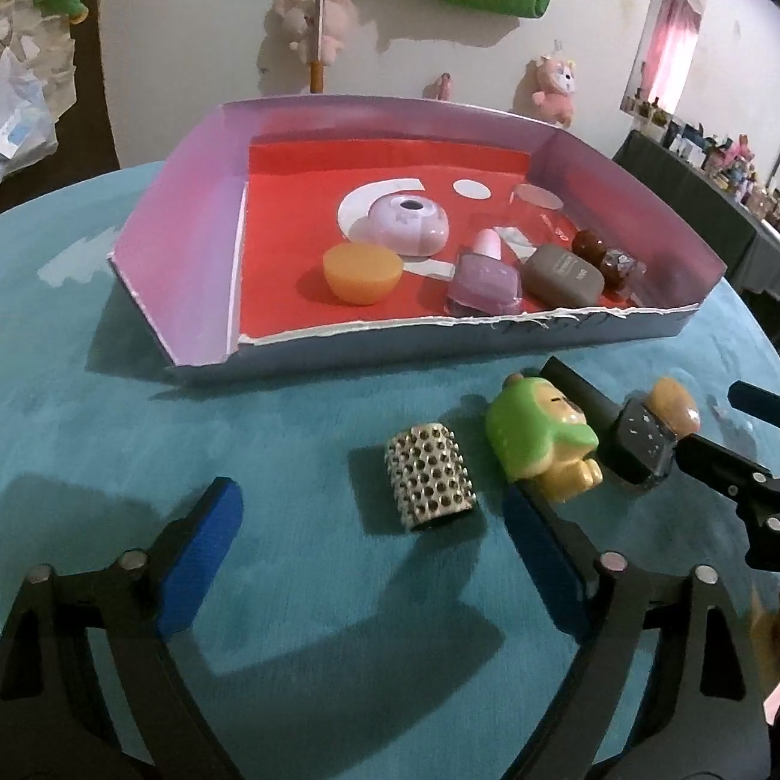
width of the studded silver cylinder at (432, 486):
2.3cm
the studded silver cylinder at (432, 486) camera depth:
10.5cm
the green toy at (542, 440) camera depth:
10.6cm
